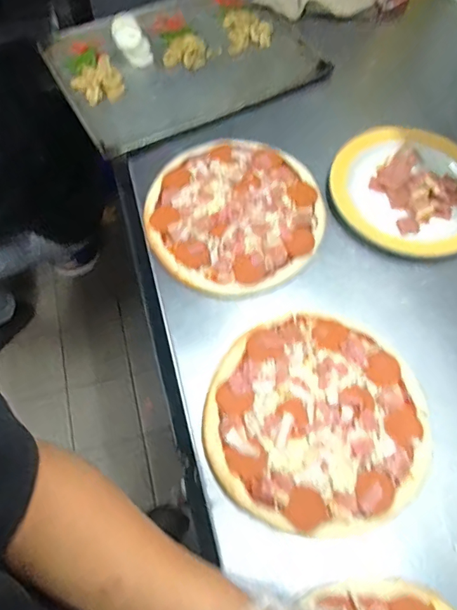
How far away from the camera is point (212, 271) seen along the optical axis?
0.626 meters

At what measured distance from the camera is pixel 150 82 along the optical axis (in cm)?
84.6

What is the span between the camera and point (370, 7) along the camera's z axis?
3.074ft

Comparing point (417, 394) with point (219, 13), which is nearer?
point (417, 394)

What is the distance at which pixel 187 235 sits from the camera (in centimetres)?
64.2

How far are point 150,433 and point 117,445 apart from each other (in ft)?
0.376

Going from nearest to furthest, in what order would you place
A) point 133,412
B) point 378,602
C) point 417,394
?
1. point 378,602
2. point 417,394
3. point 133,412

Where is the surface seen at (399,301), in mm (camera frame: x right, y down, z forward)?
(240, -5, 634)

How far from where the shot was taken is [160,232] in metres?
0.645

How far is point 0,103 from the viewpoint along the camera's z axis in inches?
43.02

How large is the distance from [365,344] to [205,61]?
24.55 inches

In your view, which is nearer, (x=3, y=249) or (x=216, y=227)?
(x=216, y=227)

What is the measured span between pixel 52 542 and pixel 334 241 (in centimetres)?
51.2

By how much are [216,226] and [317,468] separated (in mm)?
346

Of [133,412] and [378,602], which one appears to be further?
[133,412]

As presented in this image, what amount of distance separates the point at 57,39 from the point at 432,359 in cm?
91.9

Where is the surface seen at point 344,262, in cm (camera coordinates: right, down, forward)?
(16.6, -6.1, 65.0)

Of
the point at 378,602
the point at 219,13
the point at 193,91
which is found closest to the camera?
the point at 378,602

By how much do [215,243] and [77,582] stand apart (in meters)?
0.438

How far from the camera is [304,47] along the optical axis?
2.780 feet

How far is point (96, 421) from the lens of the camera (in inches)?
59.42

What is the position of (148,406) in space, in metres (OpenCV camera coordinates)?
(-0.266, 0.337, 1.498)

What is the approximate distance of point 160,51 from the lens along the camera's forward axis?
0.856 m
